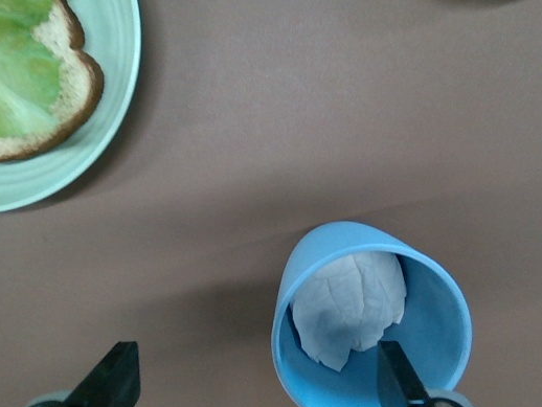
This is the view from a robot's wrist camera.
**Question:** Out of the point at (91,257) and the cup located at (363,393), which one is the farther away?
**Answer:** The point at (91,257) is the more distant one.

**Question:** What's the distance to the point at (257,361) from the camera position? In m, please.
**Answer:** Somewhere near 0.268 m.

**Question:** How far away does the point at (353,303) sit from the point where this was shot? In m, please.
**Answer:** Depth: 0.219 m.

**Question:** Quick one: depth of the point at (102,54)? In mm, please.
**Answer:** Somewhere near 234 mm.

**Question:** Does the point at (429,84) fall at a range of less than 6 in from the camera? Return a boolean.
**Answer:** False

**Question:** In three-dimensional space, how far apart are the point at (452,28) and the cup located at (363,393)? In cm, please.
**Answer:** My estimate is 20.9 cm.

